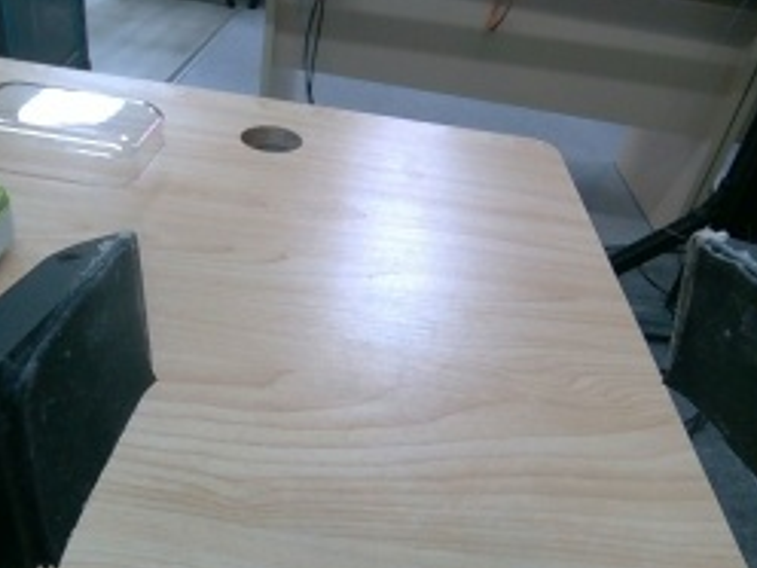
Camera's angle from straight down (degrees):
54
